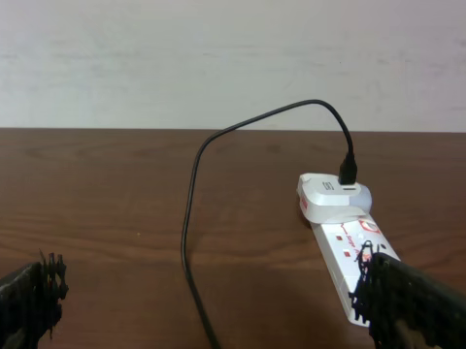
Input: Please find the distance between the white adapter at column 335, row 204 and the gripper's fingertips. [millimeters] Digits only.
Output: 269
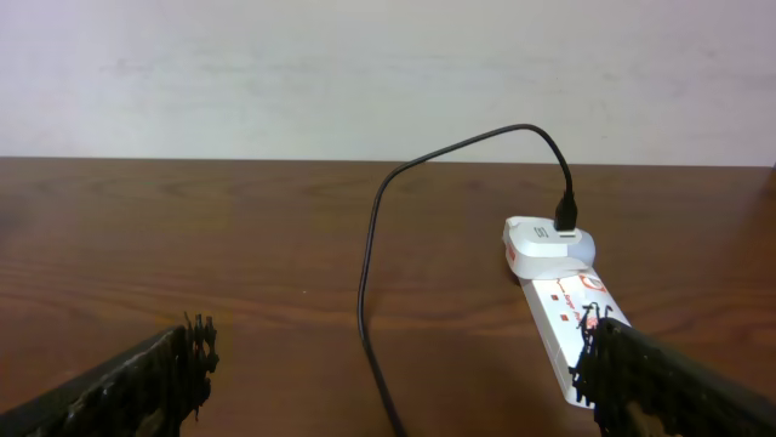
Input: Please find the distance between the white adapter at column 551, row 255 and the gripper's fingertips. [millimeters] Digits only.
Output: 268
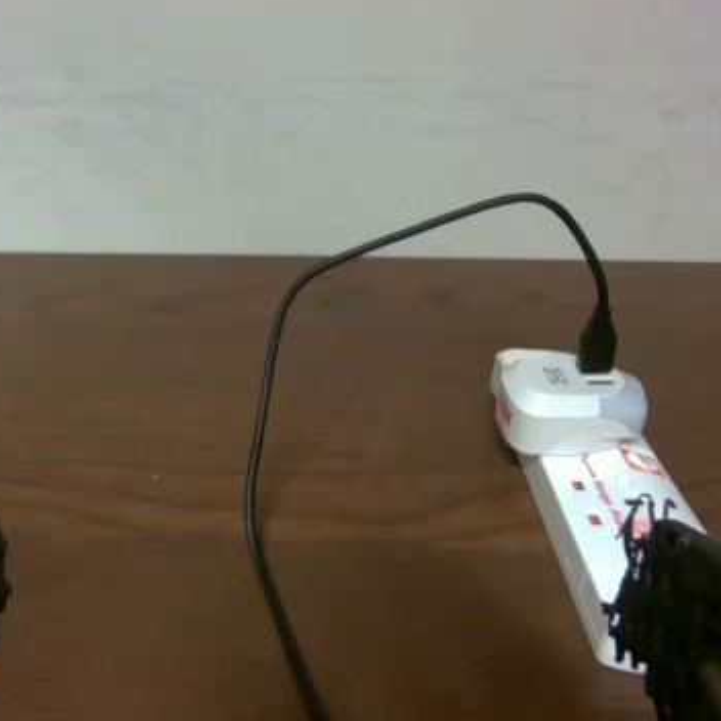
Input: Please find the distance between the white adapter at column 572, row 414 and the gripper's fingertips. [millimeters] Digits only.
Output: 268
